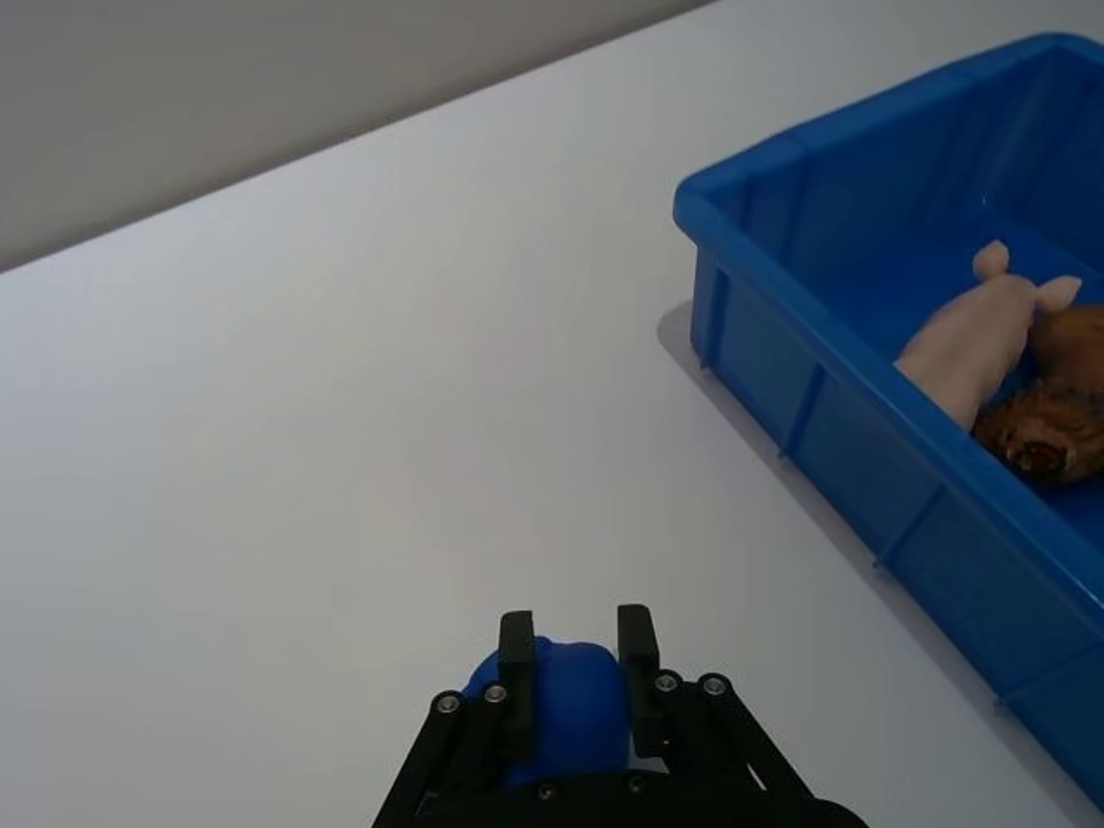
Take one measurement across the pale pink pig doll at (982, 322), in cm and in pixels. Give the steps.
Real size ~ 2.5 cm
Endpoints: (953, 300), (1021, 353)
Size in pixels = sqrt((1021 - 953)**2 + (353 - 300)**2) = 86 px
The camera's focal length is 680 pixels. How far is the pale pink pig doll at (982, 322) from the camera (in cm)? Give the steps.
Depth = focal length * real size / size in pixels = 680 * 2.5 / 86 = 19.8 cm
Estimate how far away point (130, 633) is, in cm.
20.8
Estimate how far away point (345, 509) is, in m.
0.232
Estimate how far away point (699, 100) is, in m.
0.368
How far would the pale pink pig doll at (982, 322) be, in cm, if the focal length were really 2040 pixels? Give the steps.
Depth = focal length * real size / size in pixels = 2040 * 2.5 / 86 = 59.3 cm
